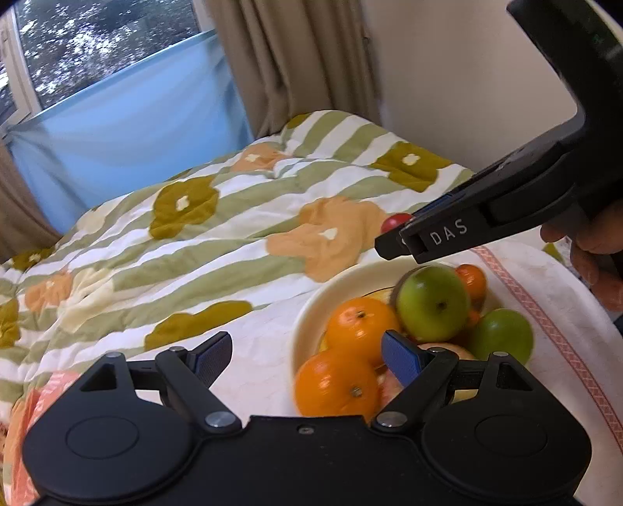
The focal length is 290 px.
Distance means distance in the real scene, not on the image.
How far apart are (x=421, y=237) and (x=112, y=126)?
4.638ft

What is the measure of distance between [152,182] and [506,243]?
4.562ft

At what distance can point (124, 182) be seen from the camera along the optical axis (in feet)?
3.762

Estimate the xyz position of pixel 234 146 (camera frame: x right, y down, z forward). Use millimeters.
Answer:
(-354, -601, 1300)

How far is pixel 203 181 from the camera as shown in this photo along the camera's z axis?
0.823m

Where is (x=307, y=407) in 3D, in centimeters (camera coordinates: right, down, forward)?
(0.0, 8.5, 16.6)

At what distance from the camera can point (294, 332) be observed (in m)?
0.237

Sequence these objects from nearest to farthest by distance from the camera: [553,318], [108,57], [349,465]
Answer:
[349,465] < [553,318] < [108,57]

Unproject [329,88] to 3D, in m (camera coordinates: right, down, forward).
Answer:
(0.099, -0.804, 1.106)

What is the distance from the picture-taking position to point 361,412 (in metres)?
0.162

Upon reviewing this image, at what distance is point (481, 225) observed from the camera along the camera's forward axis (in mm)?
100

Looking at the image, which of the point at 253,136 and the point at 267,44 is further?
the point at 253,136

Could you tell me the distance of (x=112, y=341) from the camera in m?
0.565

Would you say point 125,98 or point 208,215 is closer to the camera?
point 208,215

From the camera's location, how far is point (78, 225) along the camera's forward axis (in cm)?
95.4

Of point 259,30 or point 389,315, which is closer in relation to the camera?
point 389,315

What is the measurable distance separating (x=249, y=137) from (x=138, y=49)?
731 millimetres

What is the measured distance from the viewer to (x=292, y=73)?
0.917 metres

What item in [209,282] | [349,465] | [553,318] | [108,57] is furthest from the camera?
[108,57]

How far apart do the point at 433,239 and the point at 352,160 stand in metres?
0.856

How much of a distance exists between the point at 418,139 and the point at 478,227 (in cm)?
120.8

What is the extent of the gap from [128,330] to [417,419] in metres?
0.699

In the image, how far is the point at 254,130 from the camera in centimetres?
114.8
